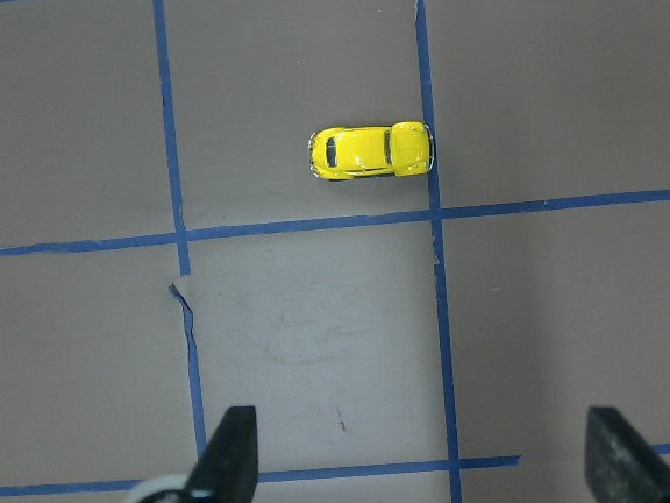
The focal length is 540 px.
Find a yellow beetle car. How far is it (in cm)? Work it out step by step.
Location: (344, 154)
Opposite edges: (310, 156), (433, 146)
Size in the image = sqrt((433 - 310)**2 + (156 - 146)**2) = 123 px
Real size ~ 10.8 cm
Distance from the camera = focal length * real size / size in the image = 540 * 10.8 / 123 = 47.4 cm
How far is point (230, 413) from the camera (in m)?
0.14
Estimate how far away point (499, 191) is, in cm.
49.8
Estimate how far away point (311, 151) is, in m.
0.48
